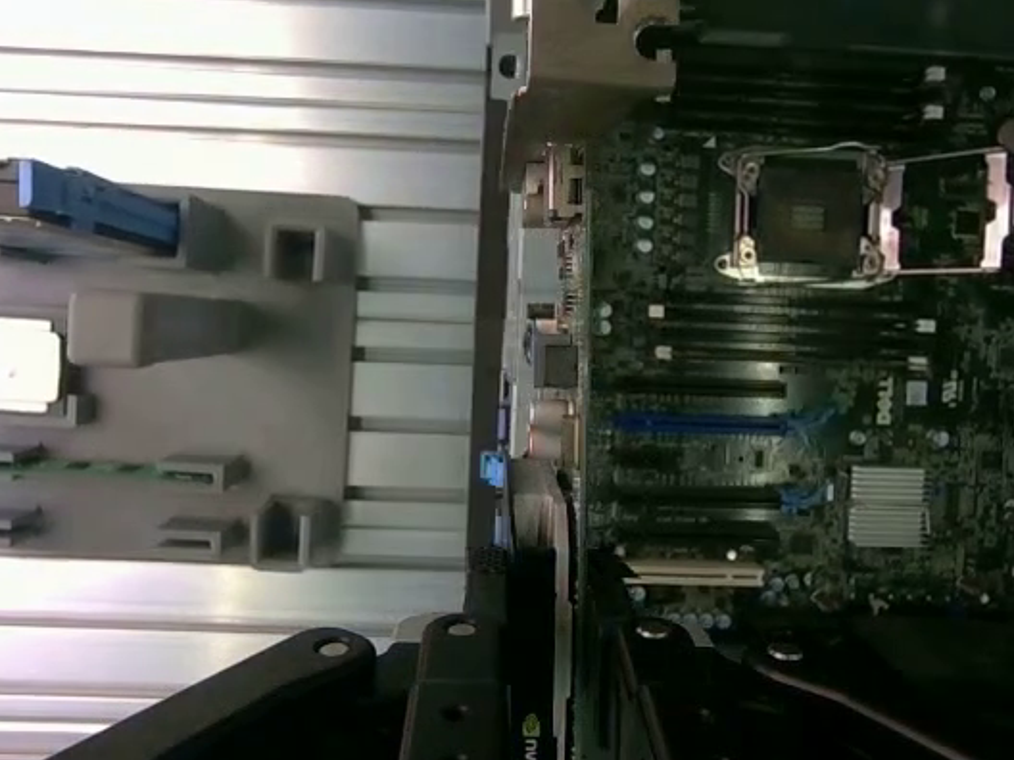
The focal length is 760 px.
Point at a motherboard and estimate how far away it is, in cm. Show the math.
Location: (815, 308)
Opposite edges: (804, 115), (835, 609)
Size in the image = sqrt((835 - 804)^2 + (609 - 115)^2) = 495 px
Real size ≈ 27.3 cm
Depth = focal length * real size / size in the image = 760 * 27.3 / 495 = 41.9 cm
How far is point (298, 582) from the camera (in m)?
0.433
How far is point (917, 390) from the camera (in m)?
0.421
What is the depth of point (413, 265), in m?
0.430
